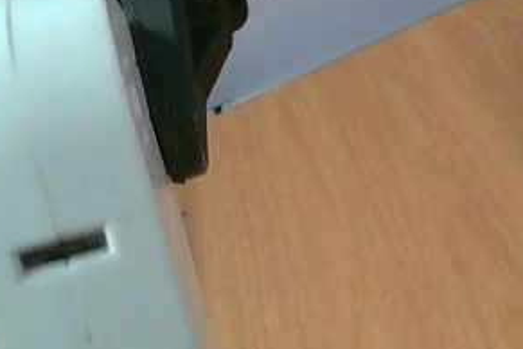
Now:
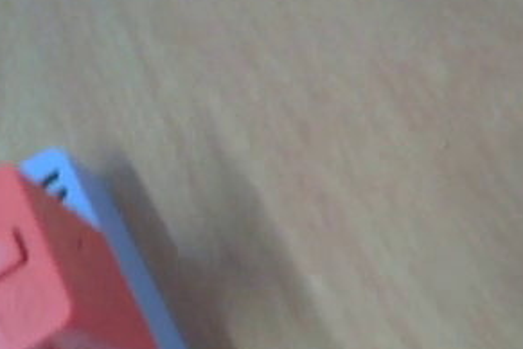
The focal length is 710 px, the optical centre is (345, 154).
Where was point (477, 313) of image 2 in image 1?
out of view
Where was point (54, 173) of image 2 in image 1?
out of view
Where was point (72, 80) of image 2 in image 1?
out of view
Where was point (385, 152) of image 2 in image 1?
out of view
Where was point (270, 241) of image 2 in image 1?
out of view
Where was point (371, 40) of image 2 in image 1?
out of view
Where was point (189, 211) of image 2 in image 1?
out of view
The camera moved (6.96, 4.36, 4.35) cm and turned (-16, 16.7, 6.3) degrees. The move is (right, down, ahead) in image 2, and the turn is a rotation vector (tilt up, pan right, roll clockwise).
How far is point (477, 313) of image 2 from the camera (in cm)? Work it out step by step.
Same point in image 1: out of view, so can't triangulate
Estimated depth ≈ 25.2 cm
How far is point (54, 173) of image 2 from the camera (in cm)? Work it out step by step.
Same point in image 1: out of view, so can't triangulate
Estimated depth ≈ 28.4 cm
